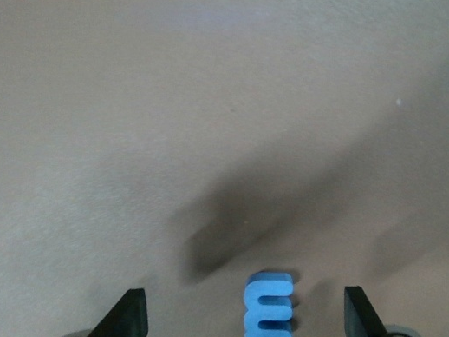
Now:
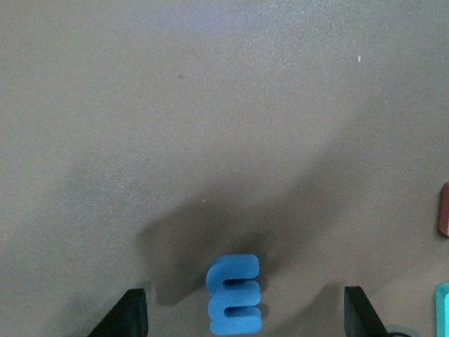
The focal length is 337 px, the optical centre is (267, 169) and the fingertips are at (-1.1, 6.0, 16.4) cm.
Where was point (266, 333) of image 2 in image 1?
out of view
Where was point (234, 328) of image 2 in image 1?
out of view
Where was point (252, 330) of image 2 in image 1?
out of view
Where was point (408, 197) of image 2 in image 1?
[435, 229]
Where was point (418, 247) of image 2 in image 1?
[441, 276]
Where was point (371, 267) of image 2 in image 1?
[393, 288]
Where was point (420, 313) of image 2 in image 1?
out of view
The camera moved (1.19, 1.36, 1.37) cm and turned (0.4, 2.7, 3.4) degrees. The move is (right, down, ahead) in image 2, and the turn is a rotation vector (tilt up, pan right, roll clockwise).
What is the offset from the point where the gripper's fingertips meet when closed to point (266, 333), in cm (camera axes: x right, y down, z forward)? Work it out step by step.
Match in image 1: out of view, so can't triangulate
Depth by eye ≈ 16.4 cm
Right of the camera = (x - centre x) * depth / focal length = (266 - 267) * 16.4 / 337 = 0.0 cm
Down from the camera = (y - centre y) * depth / focal length = (333 - 169) * 16.4 / 337 = 8.0 cm
From the fingertips = (right, down, depth) - fingertips = (0.0, 8.0, 16.4) - (-1.1, 6.0, 16.4) = (1.1, 2.0, 0.0) cm
Between the fingers? no
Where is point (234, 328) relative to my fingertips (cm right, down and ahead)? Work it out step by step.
Match in image 1: out of view, so can't triangulate
Depth by eye ≈ 15.5 cm
Right of the camera = (x - centre x) * depth / focal length = (234 - 267) * 15.5 / 337 = -1.5 cm
Down from the camera = (y - centre y) * depth / focal length = (328 - 169) * 15.5 / 337 = 7.3 cm
From the fingertips = (right, down, depth) - fingertips = (-1.5, 7.3, 15.5) - (-1.1, 6.0, 16.4) = (-0.4, 1.3, -0.9) cm
Between the fingers? maybe
